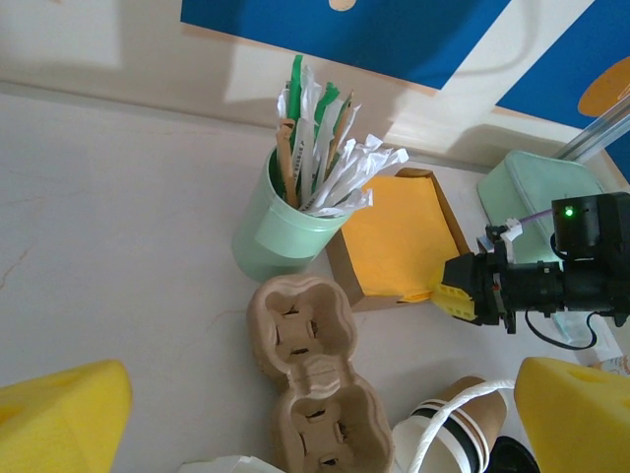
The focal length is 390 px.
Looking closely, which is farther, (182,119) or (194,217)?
(182,119)

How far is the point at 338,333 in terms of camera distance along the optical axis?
16.25 inches

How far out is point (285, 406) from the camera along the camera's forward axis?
1.139 ft

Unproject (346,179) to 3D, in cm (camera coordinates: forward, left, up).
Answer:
(35.1, -2.8, 5.1)

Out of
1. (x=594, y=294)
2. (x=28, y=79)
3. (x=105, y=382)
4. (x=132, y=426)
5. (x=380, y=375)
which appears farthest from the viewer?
(x=28, y=79)

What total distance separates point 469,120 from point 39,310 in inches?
28.35

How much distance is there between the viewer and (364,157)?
1.080 feet

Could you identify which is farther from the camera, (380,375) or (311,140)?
(380,375)

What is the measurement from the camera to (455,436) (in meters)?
0.38

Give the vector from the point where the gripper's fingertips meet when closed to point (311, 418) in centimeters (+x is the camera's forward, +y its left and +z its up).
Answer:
(29.1, 0.6, -14.7)

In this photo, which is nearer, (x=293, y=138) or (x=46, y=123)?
(x=293, y=138)

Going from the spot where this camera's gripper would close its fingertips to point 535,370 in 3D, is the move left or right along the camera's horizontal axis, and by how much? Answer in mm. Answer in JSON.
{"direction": "right", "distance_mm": 48}

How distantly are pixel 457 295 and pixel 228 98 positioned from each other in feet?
1.44

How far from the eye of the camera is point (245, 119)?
2.092 feet

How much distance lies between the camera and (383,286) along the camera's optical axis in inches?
19.87

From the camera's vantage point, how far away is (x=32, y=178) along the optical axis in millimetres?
443

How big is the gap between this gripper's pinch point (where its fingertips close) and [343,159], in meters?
0.26

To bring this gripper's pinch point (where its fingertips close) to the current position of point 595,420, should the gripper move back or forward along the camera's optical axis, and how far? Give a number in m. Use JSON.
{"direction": "back", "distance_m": 0.025}

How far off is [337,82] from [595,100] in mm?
511

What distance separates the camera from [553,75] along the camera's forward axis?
2.155 ft

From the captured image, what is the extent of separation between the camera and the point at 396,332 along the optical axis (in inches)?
20.55

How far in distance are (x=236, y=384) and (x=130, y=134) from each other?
0.36 meters

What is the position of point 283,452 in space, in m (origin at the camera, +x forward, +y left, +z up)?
(0.332, 0.028, -0.187)

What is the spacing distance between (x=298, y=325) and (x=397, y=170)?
385mm

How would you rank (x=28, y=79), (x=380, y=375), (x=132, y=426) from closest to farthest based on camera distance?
1. (x=132, y=426)
2. (x=380, y=375)
3. (x=28, y=79)

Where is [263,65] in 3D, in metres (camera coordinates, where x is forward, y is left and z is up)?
(0.558, 0.076, 0.246)

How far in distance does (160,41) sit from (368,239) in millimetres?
380
